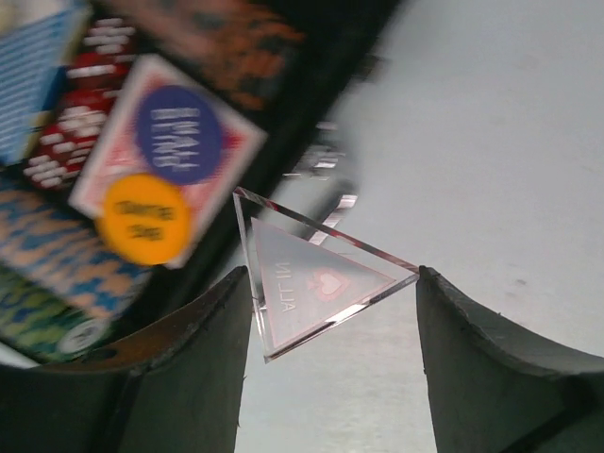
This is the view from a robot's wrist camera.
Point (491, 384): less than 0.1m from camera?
yes
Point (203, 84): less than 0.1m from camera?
no
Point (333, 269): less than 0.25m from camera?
yes
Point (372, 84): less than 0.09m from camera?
no
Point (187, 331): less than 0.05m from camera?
no
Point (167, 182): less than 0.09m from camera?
no
